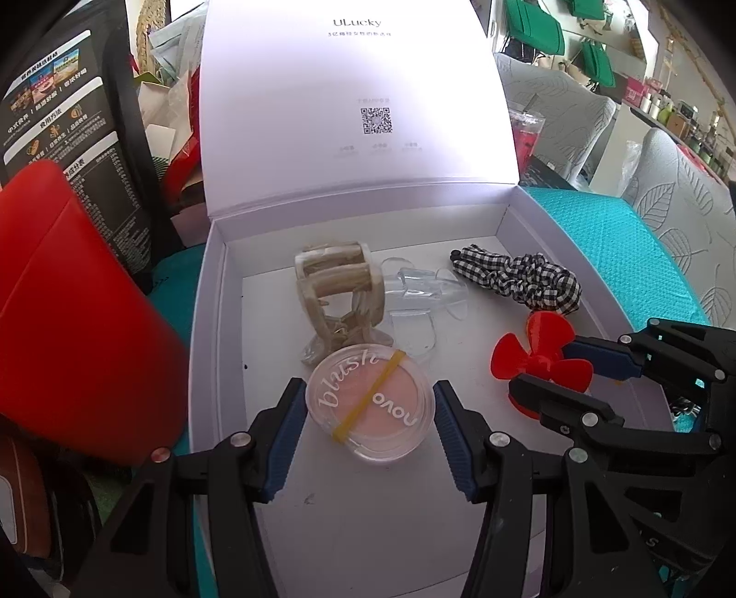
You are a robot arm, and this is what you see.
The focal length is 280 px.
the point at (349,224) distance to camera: 17.8 centimeters.
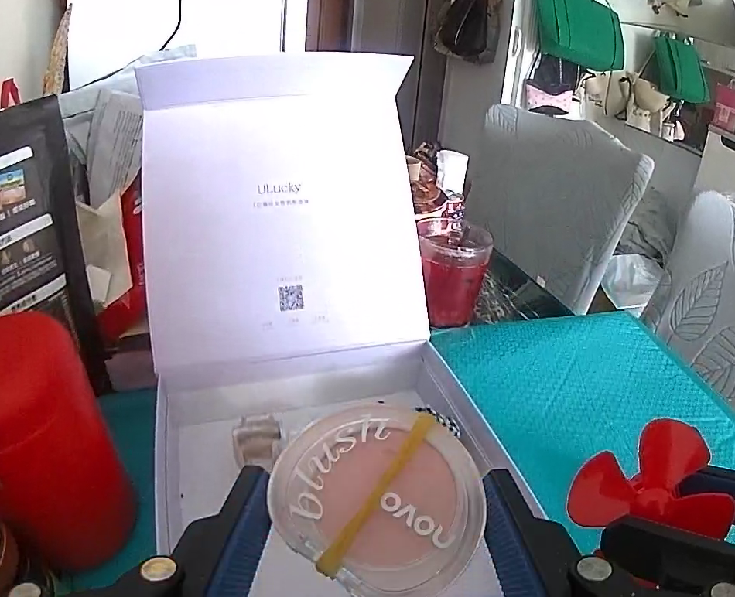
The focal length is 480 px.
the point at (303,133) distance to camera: 37.9 centimeters.
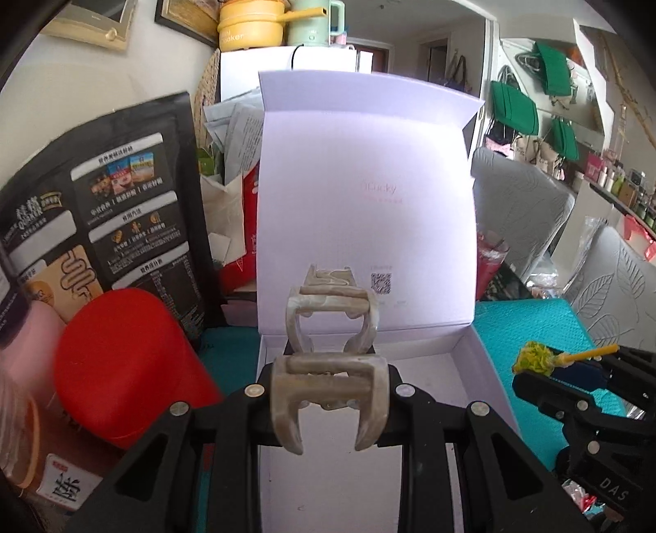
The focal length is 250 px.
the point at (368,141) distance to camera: 21.6 centimeters.
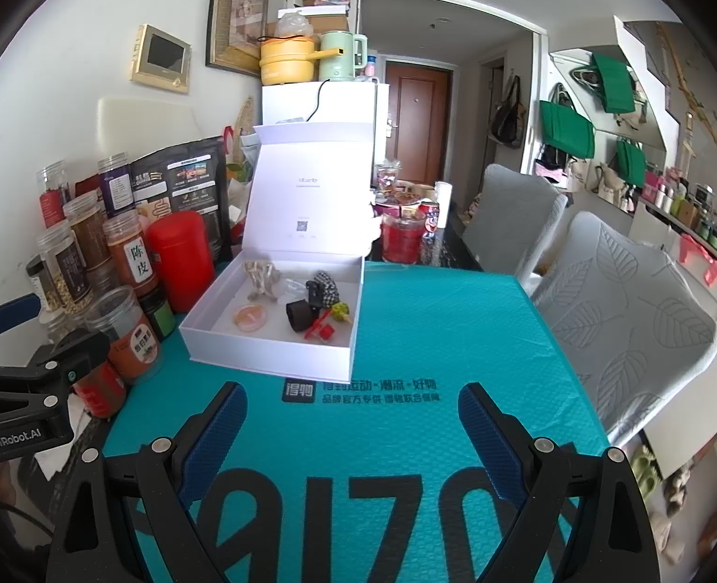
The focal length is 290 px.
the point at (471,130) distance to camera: 271.7 centimeters.
